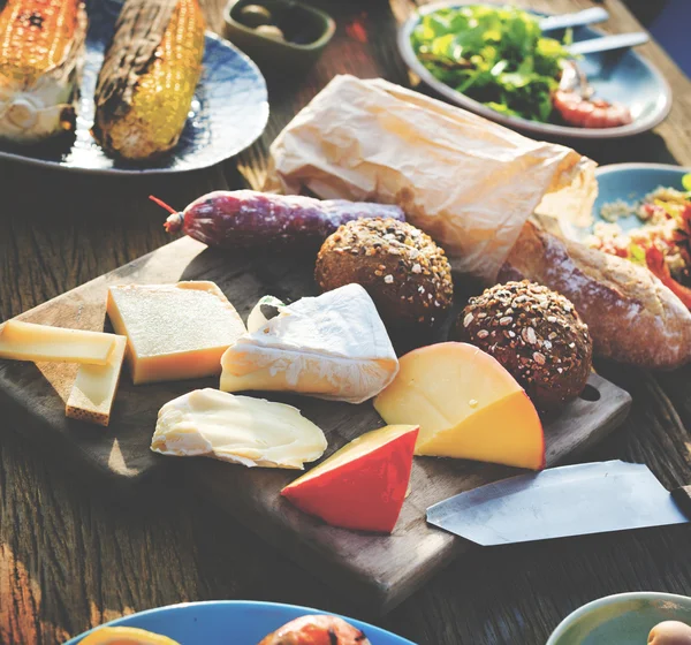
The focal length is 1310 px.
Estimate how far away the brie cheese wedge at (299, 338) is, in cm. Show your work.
Opposite edges: (219, 385), (389, 337)
Actual size across the view ≈ 9.4 cm
Size in pixels = √((389 - 219)² + (385 - 337)²) = 177 px
Distance from the camera = focal length · actual size / size in pixels = 1310 · 9.4 / 177 = 69.6 cm
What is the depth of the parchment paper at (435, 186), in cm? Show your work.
Opposite edges: (303, 107), (579, 209)
Actual size across the view ≈ 19.0 cm
Size in pixels = √((579 - 303)² + (209 - 107)²) = 294 px
Distance from the camera = focal length · actual size / size in pixels = 1310 · 19.0 / 294 = 84.7 cm
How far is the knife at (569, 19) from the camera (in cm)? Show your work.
Opposite edges: (538, 26), (607, 12)
Actual size across the view ≈ 6.3 cm
Size in pixels = √((607 - 538)² + (26 - 12)²) = 70 px
Distance from the camera = focal length · actual size / size in pixels = 1310 · 6.3 / 70 = 117.9 cm
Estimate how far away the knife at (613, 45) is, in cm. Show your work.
Opposite edges: (567, 50), (649, 35)
Actual size across the view ≈ 7.1 cm
Size in pixels = √((649 - 567)² + (50 - 35)²) = 83 px
Distance from the camera = focal length · actual size / size in pixels = 1310 · 7.1 / 83 = 112.1 cm
